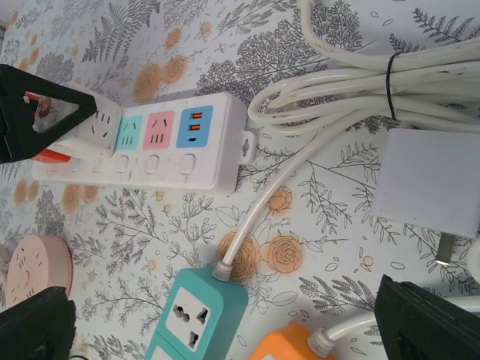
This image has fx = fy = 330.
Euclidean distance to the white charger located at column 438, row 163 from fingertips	5.4 inches
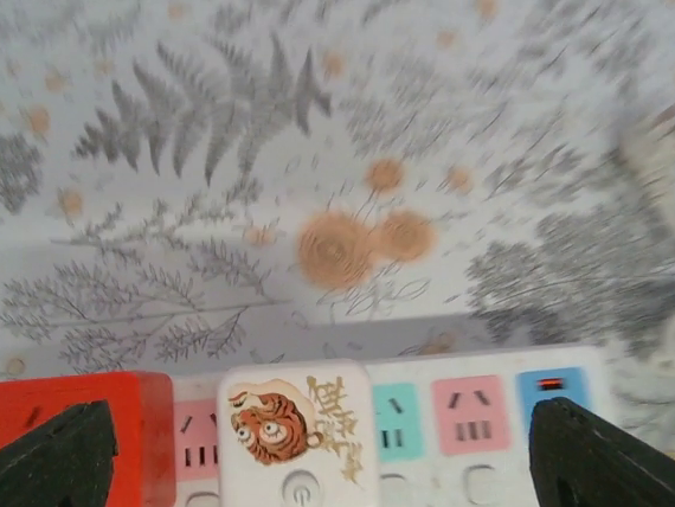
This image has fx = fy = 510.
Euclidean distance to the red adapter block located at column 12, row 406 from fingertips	5.3 inches
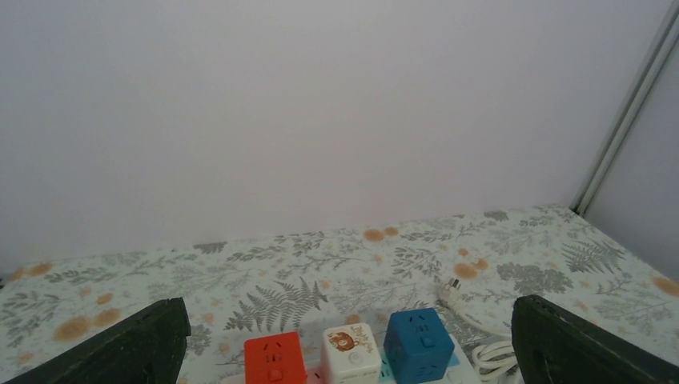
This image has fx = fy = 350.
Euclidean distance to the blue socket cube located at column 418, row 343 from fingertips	12.9 inches
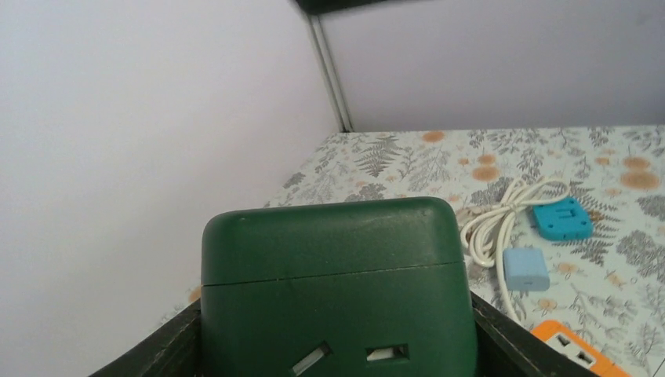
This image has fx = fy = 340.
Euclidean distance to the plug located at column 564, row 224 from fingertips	17.0 inches
